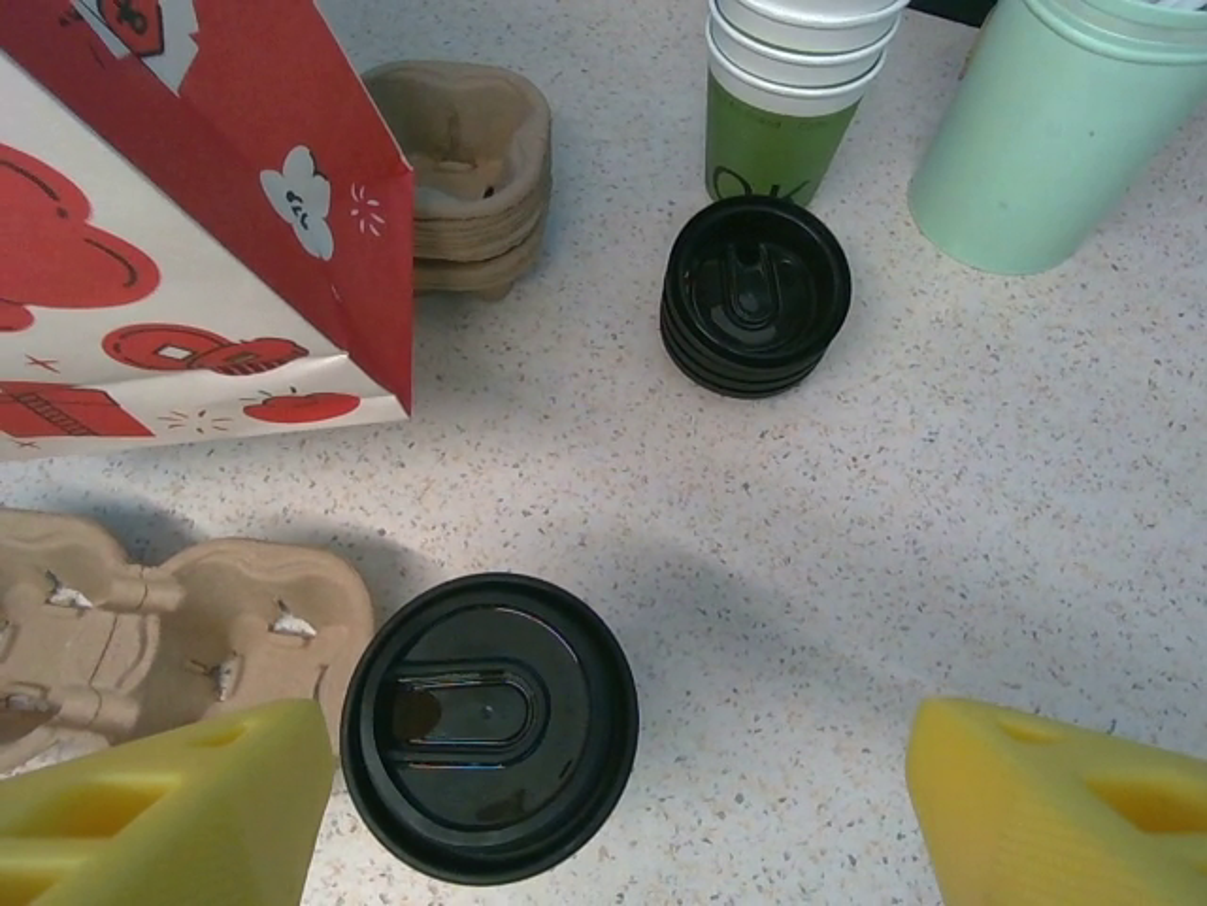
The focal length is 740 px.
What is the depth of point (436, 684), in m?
0.22
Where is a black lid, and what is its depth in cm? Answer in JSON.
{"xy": [487, 731], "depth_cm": 21.2}
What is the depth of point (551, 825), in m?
0.20
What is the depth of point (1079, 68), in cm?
32.3
